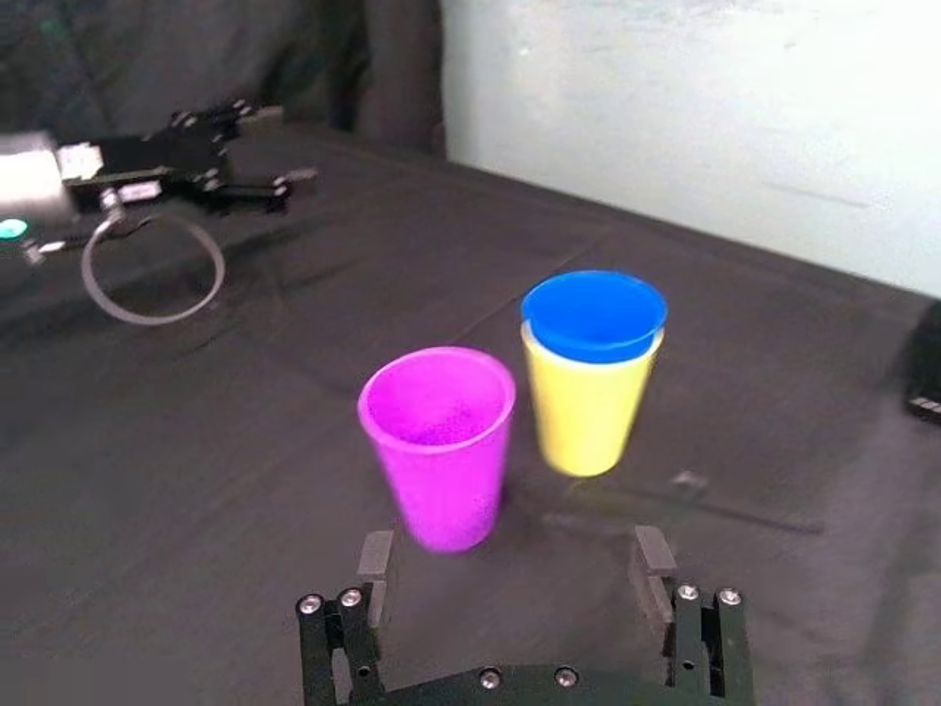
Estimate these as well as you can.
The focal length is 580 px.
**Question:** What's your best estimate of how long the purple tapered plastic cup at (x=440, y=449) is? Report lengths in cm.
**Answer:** ~9.1 cm

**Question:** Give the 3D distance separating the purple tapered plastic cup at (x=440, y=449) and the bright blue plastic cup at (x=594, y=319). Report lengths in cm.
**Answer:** ~12.5 cm

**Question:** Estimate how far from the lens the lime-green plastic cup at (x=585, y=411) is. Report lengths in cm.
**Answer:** ~27.0 cm

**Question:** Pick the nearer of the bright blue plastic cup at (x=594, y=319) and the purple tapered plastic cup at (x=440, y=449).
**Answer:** The purple tapered plastic cup

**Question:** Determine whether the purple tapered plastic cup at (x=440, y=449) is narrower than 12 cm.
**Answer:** Yep

